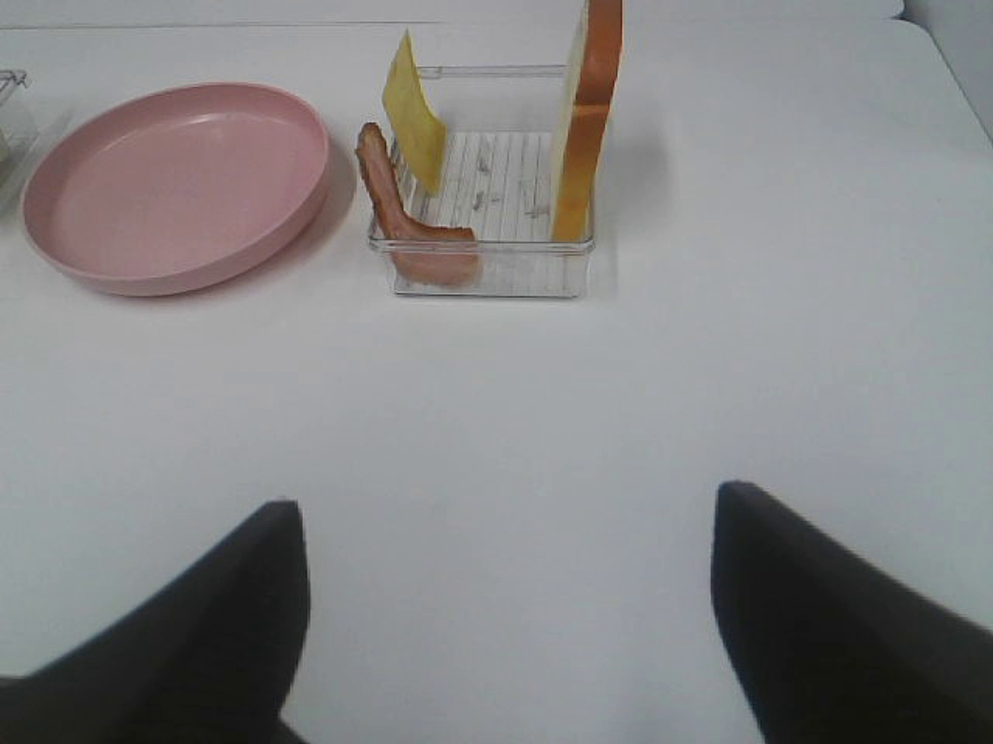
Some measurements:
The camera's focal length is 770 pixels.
Quick one: lateral offset from the jaws to the bread located at column 595, row 58 in m? Just the number. Positive means right.
0.05
Along the approach direction, how far is the bread located at column 595, row 58 past the fingertips in m? Just the number.
0.34
